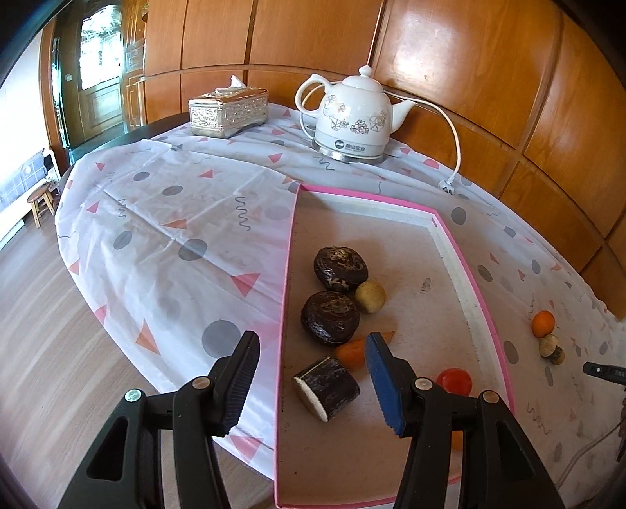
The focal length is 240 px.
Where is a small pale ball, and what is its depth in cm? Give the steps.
Position in the image: (370, 296)
Edges: (360, 284), (381, 308)
Size in pixels = √((381 - 360)² + (308 - 284)²) = 32 px
Physical size ≈ 2.6 cm
Distance = focal length × physical size / size in pixels = 240 × 2.6 / 32 = 19.5 cm
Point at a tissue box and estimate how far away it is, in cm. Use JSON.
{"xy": [229, 111], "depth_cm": 39.9}
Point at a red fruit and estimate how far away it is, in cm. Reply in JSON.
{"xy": [454, 381], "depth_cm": 14.3}
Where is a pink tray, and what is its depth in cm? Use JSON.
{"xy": [485, 313], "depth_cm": 18.2}
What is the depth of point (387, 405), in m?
0.076
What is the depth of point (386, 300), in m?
0.210
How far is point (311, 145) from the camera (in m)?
0.443
